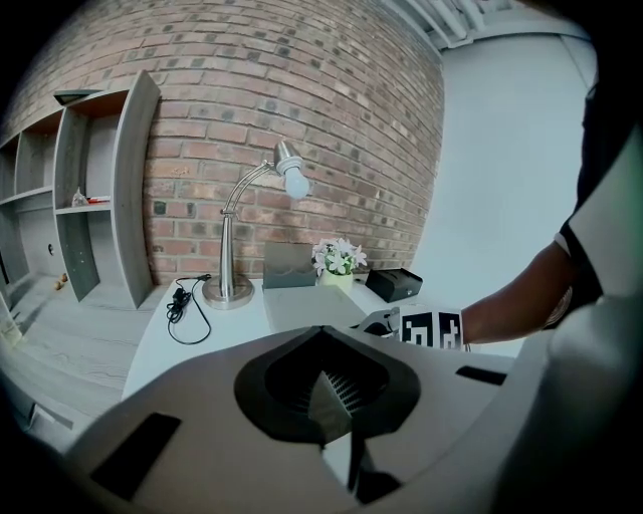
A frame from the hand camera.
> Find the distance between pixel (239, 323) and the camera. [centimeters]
Approx. 32.6cm.
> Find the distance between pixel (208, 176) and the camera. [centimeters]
Approx. 35.2cm.
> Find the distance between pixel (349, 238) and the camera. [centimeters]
Approx. 65.9cm.
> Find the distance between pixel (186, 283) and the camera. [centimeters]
Approx. 39.3cm.
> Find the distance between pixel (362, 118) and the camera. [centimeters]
Approx. 47.3cm.
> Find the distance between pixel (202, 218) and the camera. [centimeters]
Approx. 38.6cm.
